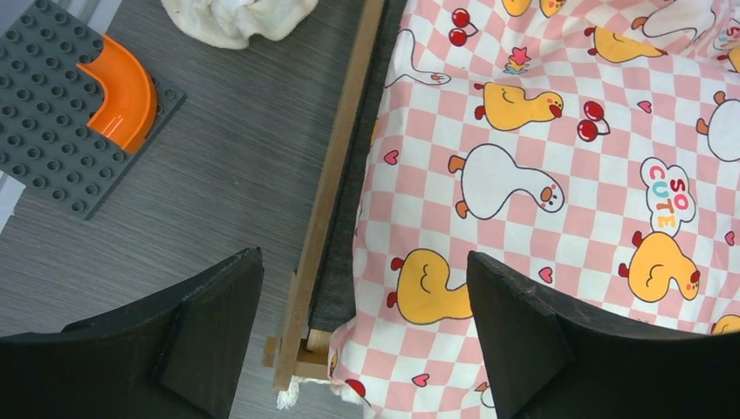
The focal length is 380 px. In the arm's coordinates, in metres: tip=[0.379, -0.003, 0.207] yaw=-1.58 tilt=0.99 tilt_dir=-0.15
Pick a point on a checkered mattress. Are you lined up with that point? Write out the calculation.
Checkered mattress: at (553, 157)
Spot straight below the gripper: (336, 254)
Error right in the image: about 0.112 m
Error up in the image: about 0.054 m
Image right, in the arm's axes = (cos(yaw), sin(yaw)) = (cos(-1.58), sin(-1.58)) = (-0.009, -1.000)
Image up, in the arm's axes = (-sin(yaw), cos(yaw)) = (1.000, -0.009)
Move = error right * image right + error up * image up = 0.112 * (-0.009, -1.000) + 0.054 * (1.000, -0.009) = (0.053, -0.112) m
New position = tip + move = (0.379, -0.003) + (0.053, -0.112) = (0.432, -0.115) m
Length of the move = sqrt(0.053^2 + (-0.112)^2) = 0.124 m
Lined up (within 0.02 m)? 0.124 >= 0.02, so no
